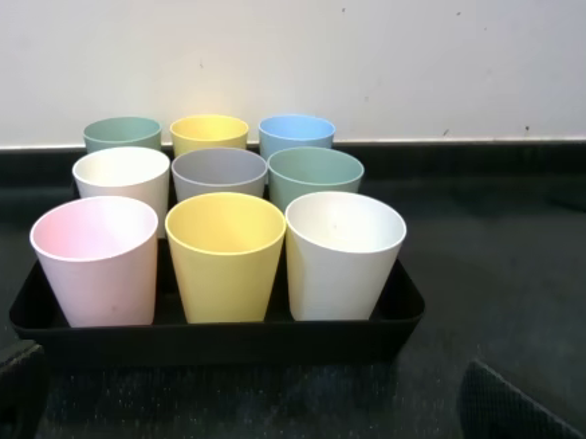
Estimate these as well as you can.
Suppose someone mistakenly exchanged the positions of the pink cup at pixel [93, 236] and the yellow cup at pixel [223, 226]. Would the yellow cup at pixel [223, 226] end up on the left or right of the pink cup at pixel [93, 236] from this camera's view?
left
Which side of the yellow cup at pixel [223, 226], left or right as the camera sees it, would you poke so that it slides closer to the pink cup at pixel [93, 236]?
right
